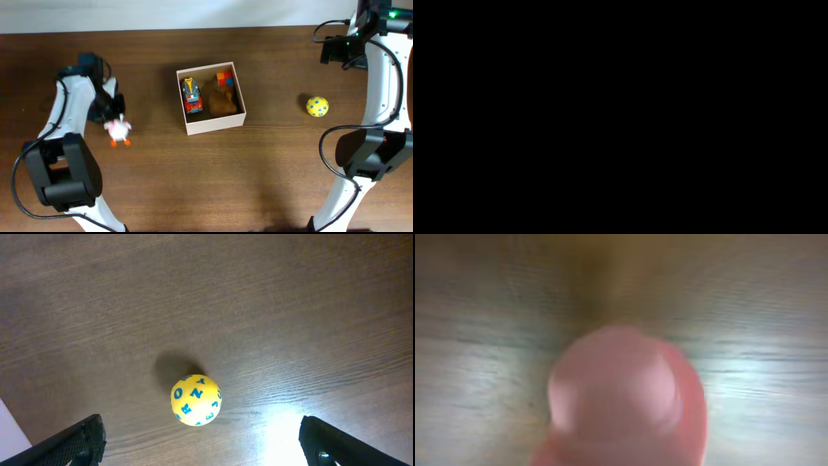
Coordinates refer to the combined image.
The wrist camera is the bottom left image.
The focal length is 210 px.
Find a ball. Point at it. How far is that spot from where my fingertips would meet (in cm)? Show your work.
Where the fingertips would meet: at (204, 426), depth ≈ 9.5 cm
Ball: at (195, 399), depth ≈ 24.6 cm
Forward = object depth - fingertip depth = 24.6 - 9.5 = 15.1 cm
Right of the fingertips ≈ -1.0 cm
Down from the fingertips ≈ 2.5 cm
Distance = √(forward² + right² + down²) = √(15.1² + (-1.0)² + 2.5²) = 15.3 cm
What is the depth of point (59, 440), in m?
0.067
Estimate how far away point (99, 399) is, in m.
0.300
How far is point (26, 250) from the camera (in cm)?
27.0
